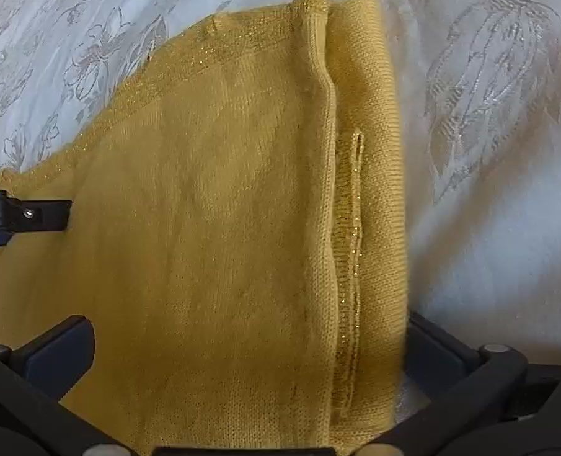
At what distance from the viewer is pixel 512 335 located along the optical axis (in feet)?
0.31

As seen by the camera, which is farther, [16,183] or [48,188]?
[16,183]

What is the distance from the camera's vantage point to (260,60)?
17.0 cm

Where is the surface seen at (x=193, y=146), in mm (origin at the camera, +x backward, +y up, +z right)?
(-179, 32, -34)

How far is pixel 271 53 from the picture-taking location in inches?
6.59

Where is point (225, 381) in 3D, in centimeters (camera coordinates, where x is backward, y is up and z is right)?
(-13.4, -4.7, -1.6)

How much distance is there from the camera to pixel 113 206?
19.7 cm

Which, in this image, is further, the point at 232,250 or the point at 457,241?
the point at 232,250

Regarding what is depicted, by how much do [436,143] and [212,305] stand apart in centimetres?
8.5

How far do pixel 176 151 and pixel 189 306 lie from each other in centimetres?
6.7

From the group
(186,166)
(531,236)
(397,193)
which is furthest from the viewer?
(186,166)

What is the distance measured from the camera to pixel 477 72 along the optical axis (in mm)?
116

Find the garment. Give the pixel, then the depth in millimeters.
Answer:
(216, 205), 162 millimeters

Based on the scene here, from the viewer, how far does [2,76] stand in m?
0.42

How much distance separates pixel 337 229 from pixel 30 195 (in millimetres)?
223

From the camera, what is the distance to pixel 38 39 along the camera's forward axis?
37.6cm

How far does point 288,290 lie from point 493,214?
61mm

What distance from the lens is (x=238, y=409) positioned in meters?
0.13
